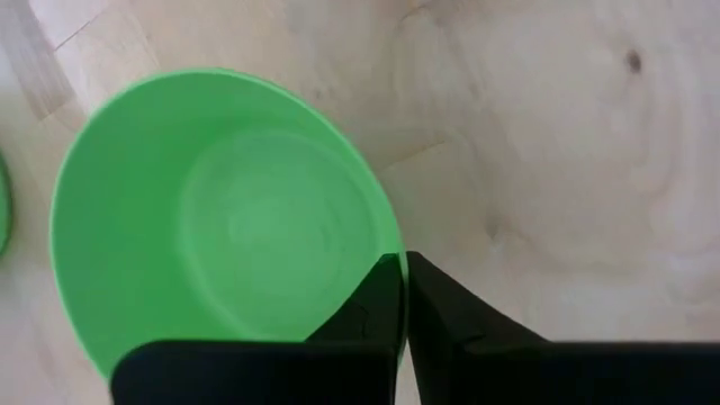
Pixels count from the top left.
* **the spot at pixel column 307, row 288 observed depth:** 150 millimetres
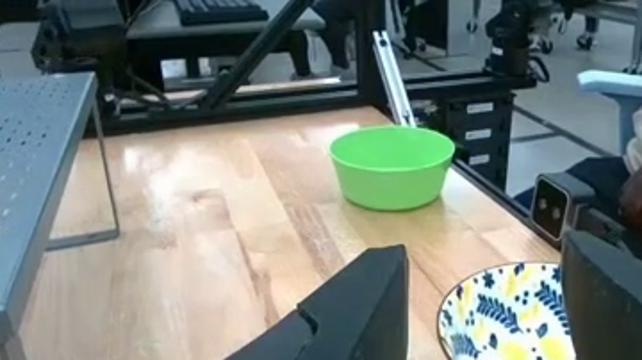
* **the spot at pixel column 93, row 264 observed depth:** 475 millimetres
